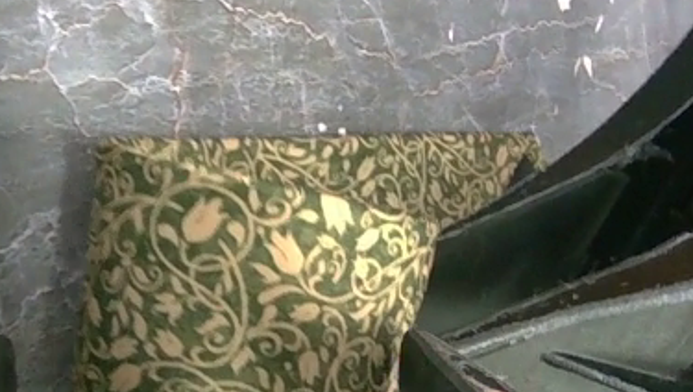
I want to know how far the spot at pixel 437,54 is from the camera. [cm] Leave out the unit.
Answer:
24.8
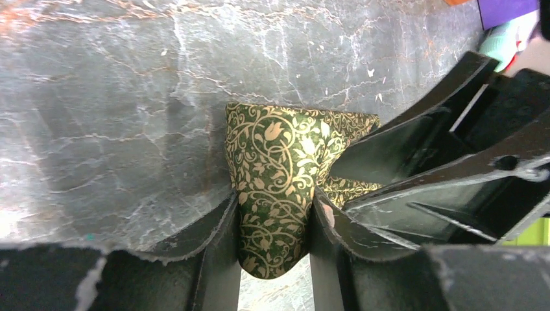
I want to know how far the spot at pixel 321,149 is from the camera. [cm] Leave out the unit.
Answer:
11.2
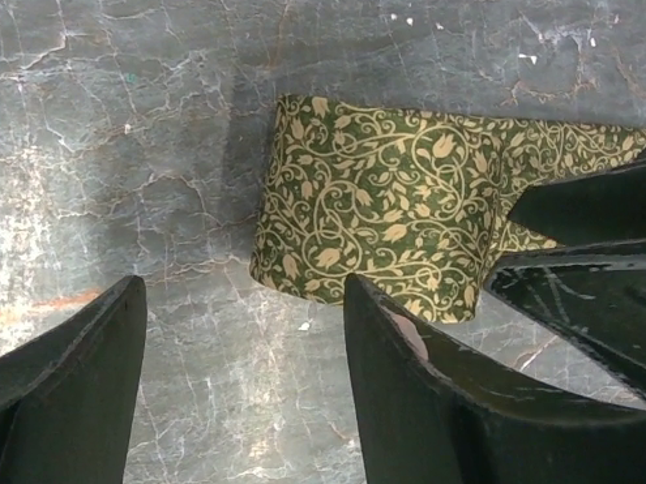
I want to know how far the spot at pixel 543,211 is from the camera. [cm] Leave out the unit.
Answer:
19.1
